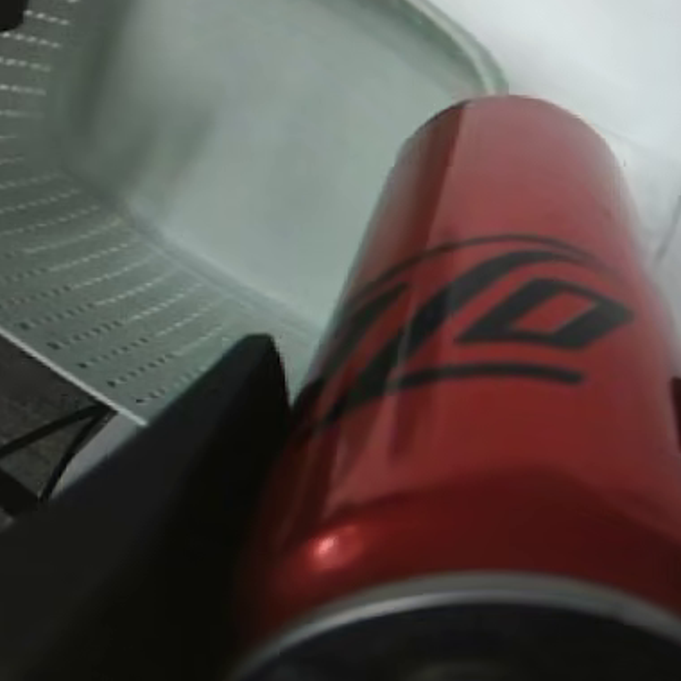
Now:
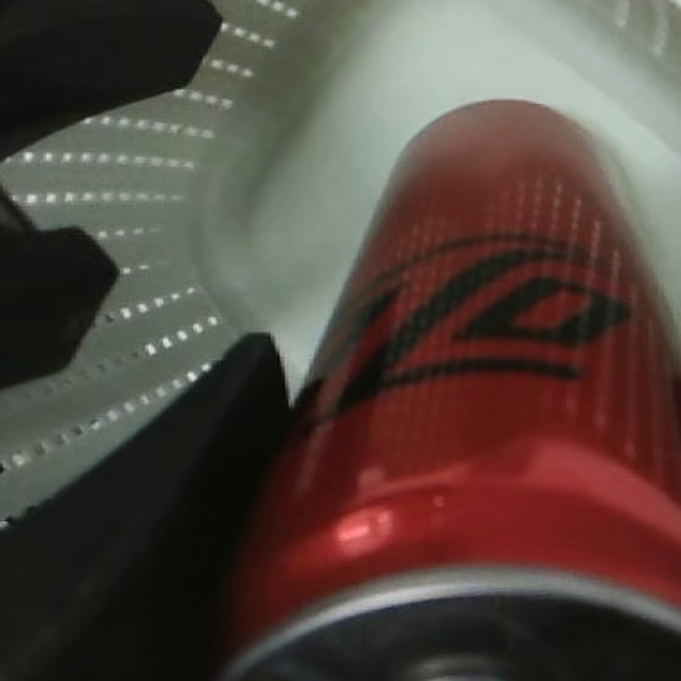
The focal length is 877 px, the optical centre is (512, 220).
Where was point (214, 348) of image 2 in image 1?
[120, 238]
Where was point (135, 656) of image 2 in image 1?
on the gripper
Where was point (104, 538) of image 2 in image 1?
on the gripper
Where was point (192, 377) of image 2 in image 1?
[107, 253]
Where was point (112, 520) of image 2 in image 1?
on the gripper
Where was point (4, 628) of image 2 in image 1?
on the gripper
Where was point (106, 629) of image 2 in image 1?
on the gripper
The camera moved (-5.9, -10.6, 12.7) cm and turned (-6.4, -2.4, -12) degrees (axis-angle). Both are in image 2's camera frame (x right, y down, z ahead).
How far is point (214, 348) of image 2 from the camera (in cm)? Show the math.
Same point in image 1: (120, 238)
Lens distortion: small
Without the rotation = (120, 238) rotated by (6.4, 2.4, 12) degrees = (175, 63)
Disparity in y = 63 − 348 = -285 px
Pixels from centre = 63 − 220 = -157 px
Depth = (focal length × move down − pixels from centre × move ahead) / disparity = (877 × (-10.6) − (-157) × 12.7) / (-285) = (-9296.2 − (-1993.9)) / (-285) = -7302.3 / (-285) = 25.6 cm
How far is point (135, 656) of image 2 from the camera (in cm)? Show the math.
Same point in image 1: it moves with the camera, so can't triangulate
Depth ≈ 6.8 cm
